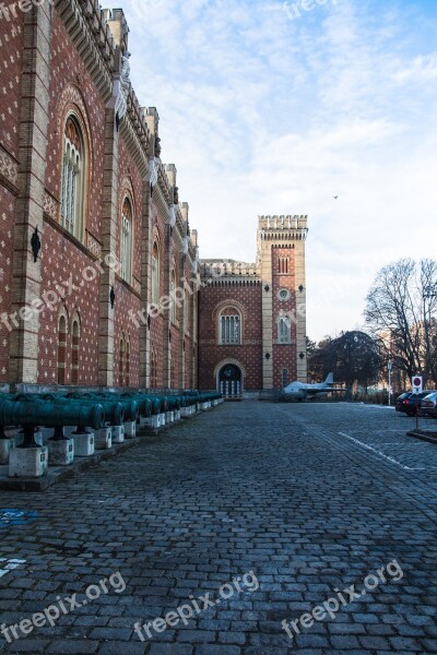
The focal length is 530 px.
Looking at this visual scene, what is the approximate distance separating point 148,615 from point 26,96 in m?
12.2

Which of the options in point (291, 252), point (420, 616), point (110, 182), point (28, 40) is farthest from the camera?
point (291, 252)

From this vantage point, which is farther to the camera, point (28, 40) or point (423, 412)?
point (423, 412)

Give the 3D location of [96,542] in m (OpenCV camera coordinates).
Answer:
(-1.09, 1.93, 4.72)

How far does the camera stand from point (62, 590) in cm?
366

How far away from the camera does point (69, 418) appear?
762cm

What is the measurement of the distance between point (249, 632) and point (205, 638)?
0.87ft

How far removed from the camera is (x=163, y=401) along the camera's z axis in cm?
1591

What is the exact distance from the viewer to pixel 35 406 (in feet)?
23.6

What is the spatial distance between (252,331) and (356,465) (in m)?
44.9

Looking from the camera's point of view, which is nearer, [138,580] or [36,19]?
[138,580]

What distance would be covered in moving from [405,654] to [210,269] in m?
52.7

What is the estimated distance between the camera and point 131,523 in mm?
5352

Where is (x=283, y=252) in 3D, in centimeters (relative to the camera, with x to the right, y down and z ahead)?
(665, -766, 5381)

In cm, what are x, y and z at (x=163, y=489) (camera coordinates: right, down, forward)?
(-74, 218, 705)

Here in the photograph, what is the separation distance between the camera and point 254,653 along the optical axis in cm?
287

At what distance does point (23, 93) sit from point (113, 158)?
6.91 metres

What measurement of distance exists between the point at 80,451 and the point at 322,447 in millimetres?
5638

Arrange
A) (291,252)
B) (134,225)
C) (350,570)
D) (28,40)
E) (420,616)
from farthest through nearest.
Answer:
(291,252), (134,225), (28,40), (350,570), (420,616)

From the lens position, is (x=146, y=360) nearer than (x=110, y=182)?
No

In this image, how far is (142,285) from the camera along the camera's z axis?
2520cm

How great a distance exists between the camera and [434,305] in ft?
138

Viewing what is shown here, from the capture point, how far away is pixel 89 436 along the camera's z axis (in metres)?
9.12
